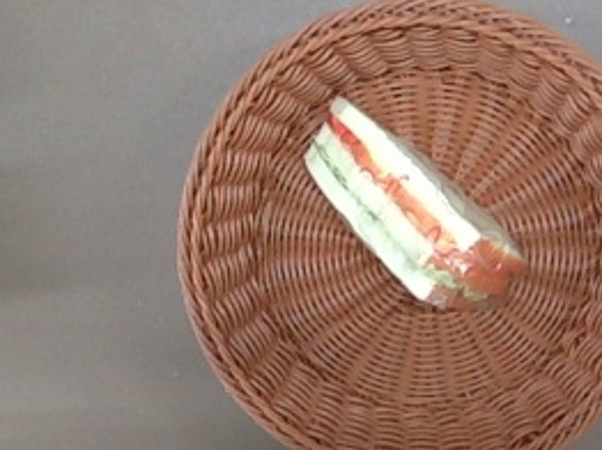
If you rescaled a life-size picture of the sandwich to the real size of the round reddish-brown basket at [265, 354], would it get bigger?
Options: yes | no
yes
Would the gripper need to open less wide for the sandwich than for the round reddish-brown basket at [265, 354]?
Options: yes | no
yes
